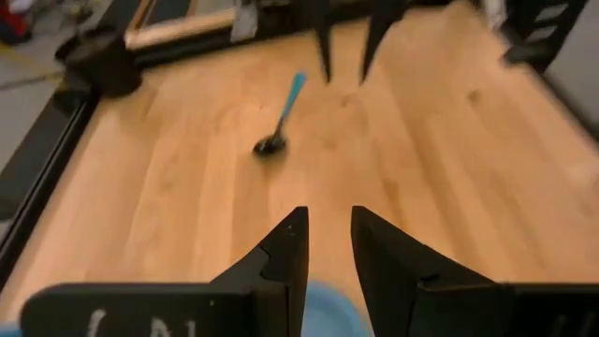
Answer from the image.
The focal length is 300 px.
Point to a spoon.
(x=280, y=118)
